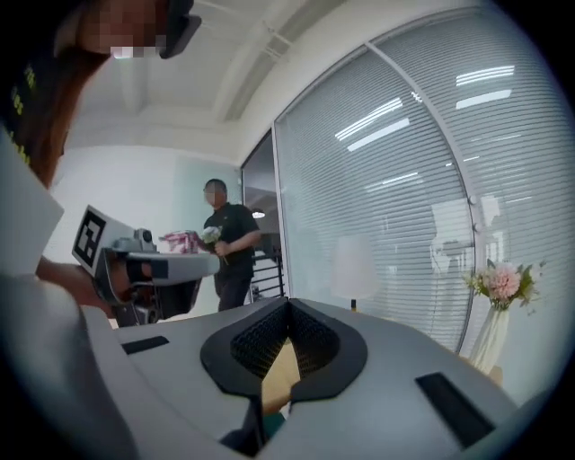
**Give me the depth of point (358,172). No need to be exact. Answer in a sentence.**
From the lens, point (358,172) is about 0.61 meters away.

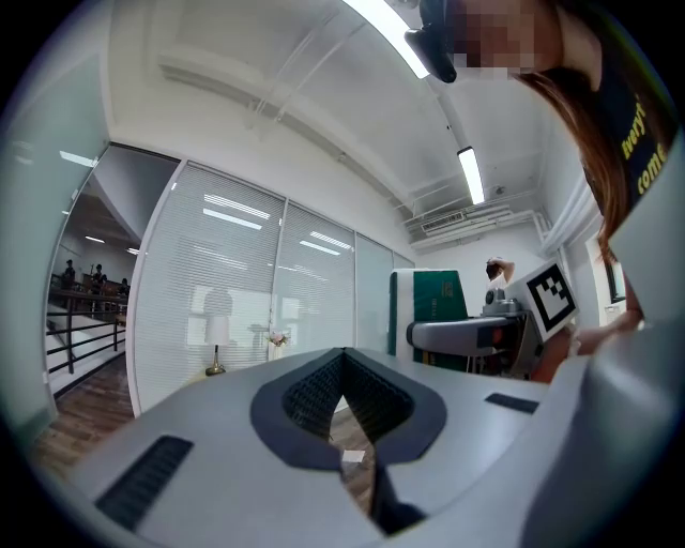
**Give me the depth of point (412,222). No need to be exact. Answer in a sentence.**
From the lens, point (412,222) is about 3.68 meters away.

